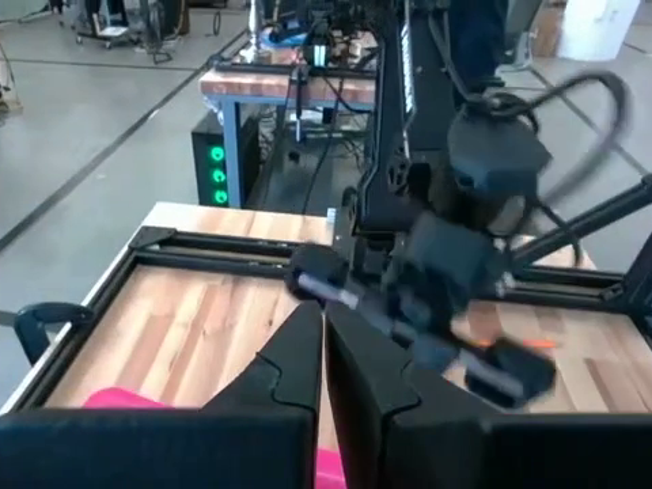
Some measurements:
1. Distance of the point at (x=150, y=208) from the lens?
Roughly 231 centimetres.
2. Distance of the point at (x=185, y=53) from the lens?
Roughly 495 centimetres.
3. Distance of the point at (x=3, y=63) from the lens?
Roughly 395 centimetres.
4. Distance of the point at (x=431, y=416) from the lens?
Roughly 6 centimetres.
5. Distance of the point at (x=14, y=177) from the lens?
Roughly 249 centimetres.
